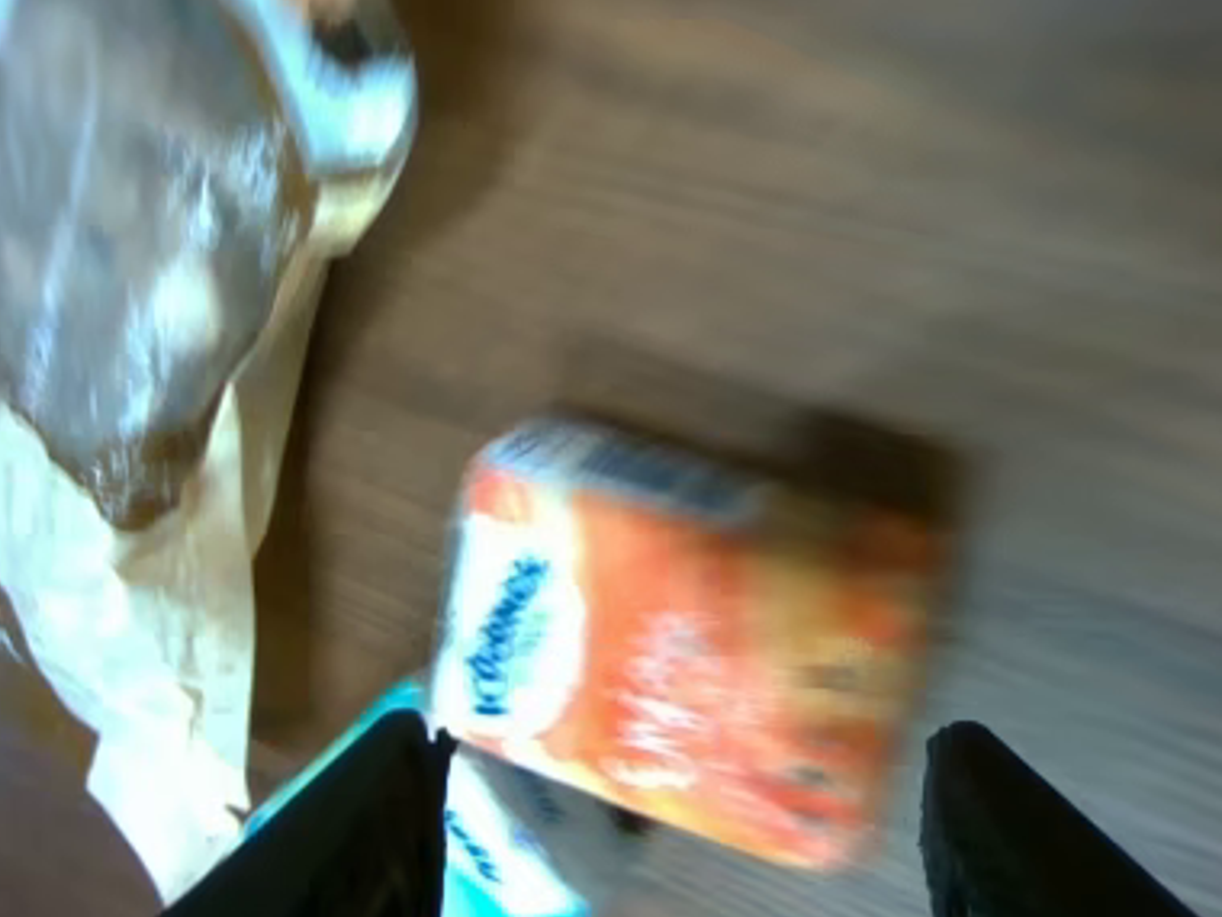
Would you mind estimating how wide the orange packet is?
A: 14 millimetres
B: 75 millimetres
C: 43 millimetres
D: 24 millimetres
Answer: B
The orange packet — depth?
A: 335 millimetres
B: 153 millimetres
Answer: B
